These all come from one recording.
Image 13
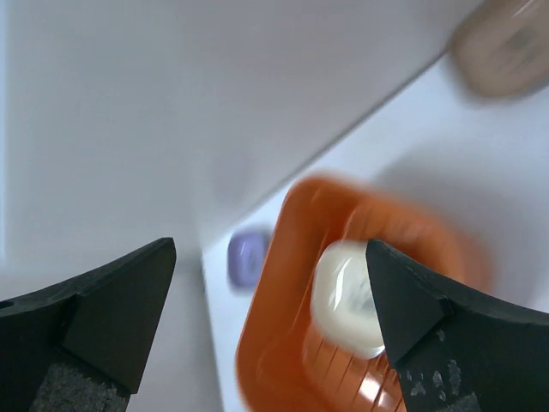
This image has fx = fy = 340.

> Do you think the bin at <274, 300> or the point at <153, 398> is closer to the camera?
the bin at <274, 300>
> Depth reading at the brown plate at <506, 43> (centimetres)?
approx. 44.3 centimetres
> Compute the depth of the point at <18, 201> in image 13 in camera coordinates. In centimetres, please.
approx. 58.3 centimetres
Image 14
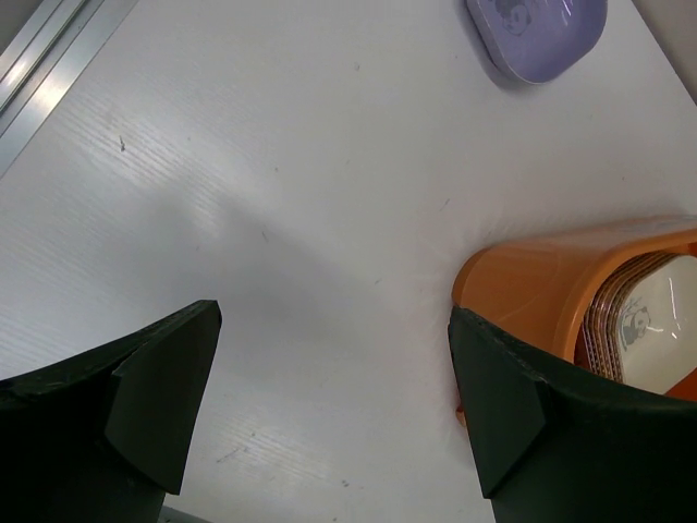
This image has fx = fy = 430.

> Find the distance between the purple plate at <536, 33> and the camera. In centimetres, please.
approx. 42.6 centimetres
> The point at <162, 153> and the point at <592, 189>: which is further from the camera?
the point at <592, 189>
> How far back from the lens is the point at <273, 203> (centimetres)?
approx. 36.2 centimetres
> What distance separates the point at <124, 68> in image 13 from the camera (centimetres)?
approx. 40.6 centimetres
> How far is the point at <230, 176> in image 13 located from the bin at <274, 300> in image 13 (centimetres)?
approx. 27.1 centimetres
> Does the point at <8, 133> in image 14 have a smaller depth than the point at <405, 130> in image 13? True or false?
true
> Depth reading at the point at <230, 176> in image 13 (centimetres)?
approx. 68.7 centimetres
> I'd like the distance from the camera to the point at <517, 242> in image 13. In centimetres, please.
approx. 41.2 centimetres
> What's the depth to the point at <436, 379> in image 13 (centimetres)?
approx. 8.3 centimetres
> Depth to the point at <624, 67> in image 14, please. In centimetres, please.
approx. 48.2 centimetres
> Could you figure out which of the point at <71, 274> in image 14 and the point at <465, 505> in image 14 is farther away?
the point at <465, 505> in image 14
